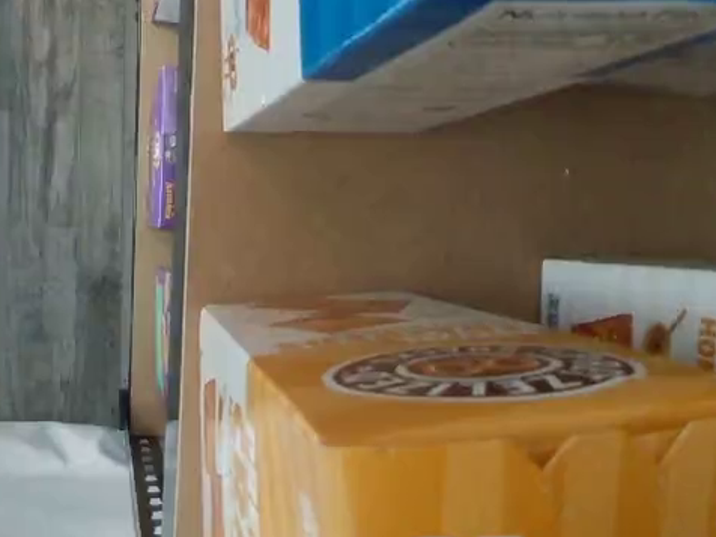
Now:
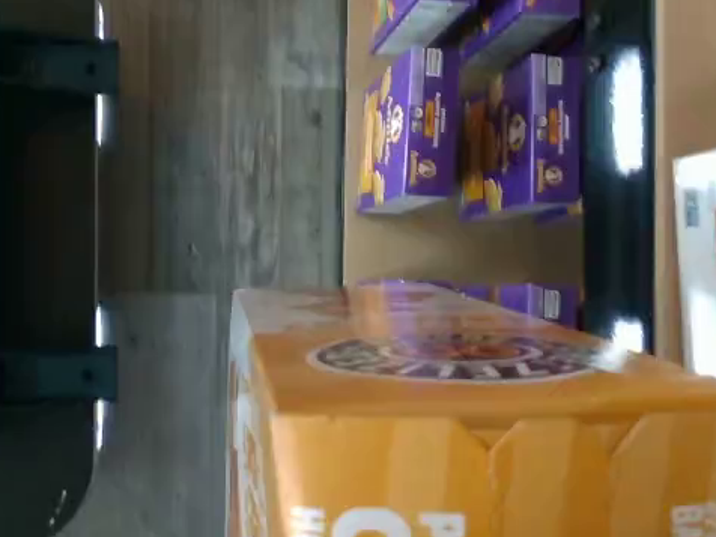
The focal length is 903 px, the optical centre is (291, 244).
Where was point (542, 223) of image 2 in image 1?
hidden
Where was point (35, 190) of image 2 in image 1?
out of view
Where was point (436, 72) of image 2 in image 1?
out of view
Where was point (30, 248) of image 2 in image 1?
out of view
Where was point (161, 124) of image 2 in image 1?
out of view
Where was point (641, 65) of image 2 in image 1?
out of view
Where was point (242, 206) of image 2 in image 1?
[38, 18]
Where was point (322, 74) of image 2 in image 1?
out of view
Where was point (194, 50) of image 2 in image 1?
out of view
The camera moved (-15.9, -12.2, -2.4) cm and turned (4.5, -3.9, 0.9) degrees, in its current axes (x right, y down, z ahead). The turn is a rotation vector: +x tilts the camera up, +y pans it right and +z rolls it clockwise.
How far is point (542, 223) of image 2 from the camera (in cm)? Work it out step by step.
Same point in image 1: hidden, so can't triangulate
Depth by eye ≈ 104.3 cm
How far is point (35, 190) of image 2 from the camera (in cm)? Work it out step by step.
Same point in image 1: out of view, so can't triangulate
Depth by eye ≈ 71.3 cm
